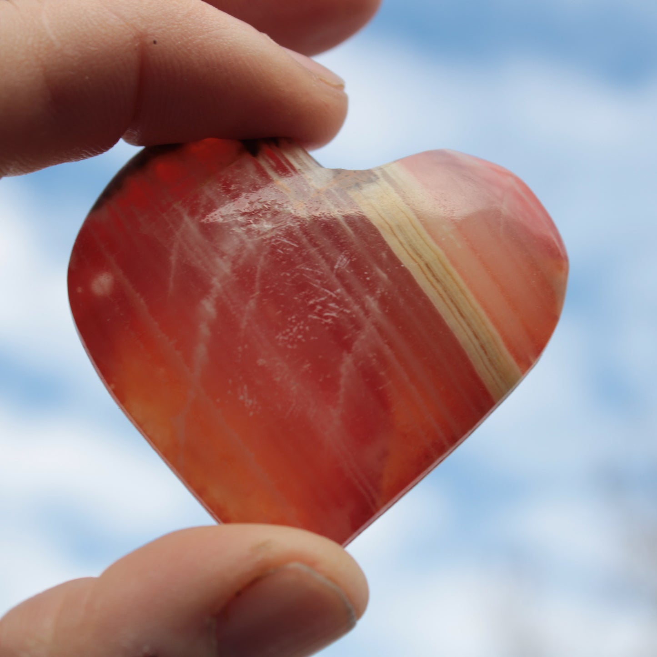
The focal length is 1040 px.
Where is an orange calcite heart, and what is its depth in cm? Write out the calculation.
Pixel: (313, 320)
Edges: (80, 328), (561, 305)
Size in pixels = sqrt((561 - 80)^2 + (328 - 305)^2) = 482 px
Real size ≈ 5.7 cm
Depth = focal length * real size / size in pixels = 1040 * 5.7 / 482 = 12.3 cm
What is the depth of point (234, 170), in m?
0.127
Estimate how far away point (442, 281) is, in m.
0.125
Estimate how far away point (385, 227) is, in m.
0.126
